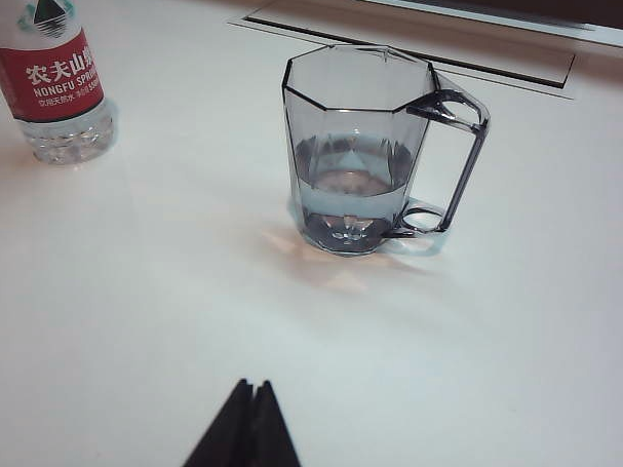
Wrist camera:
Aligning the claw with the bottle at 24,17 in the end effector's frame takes 16.5 centimeters to the left and 3.7 centimeters up.
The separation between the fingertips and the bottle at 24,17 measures 29.5 centimeters.
